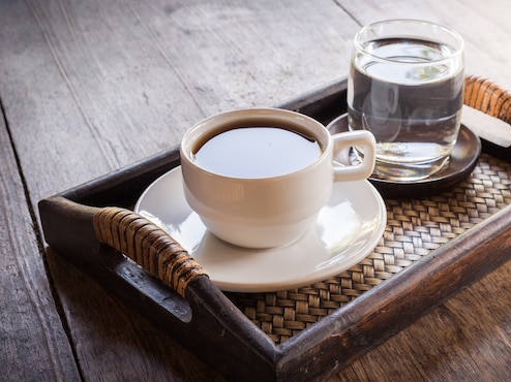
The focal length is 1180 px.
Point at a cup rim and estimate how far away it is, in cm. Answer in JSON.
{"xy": [252, 119], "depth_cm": 71.4}
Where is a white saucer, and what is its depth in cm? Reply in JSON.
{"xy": [281, 263], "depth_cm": 68.5}
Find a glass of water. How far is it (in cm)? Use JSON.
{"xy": [408, 94], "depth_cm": 73.7}
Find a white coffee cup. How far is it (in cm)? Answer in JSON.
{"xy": [267, 193], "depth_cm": 65.7}
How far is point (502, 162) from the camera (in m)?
0.811
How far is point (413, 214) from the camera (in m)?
0.755
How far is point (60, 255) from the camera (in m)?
0.742
